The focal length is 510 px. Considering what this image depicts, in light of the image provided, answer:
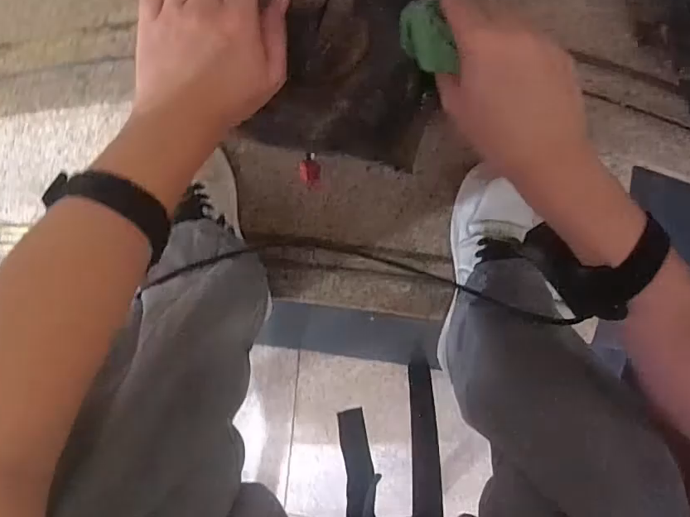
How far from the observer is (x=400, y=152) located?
0.384 metres

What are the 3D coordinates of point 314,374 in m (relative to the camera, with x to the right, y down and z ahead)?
(-0.055, 0.217, 0.937)

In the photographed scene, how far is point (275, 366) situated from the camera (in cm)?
93.1

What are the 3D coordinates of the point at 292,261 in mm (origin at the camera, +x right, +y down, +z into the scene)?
(-65, 4, 634)

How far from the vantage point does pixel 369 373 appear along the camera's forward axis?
36.46 inches

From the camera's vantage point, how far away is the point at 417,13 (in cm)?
30.5

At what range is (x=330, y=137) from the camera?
38.3 centimetres

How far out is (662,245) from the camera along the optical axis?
0.888 ft

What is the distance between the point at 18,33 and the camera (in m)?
0.403

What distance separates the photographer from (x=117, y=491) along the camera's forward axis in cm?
20.3

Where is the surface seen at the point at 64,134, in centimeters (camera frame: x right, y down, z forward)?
(-36.8, -18.8, 61.1)

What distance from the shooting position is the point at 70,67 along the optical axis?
416mm
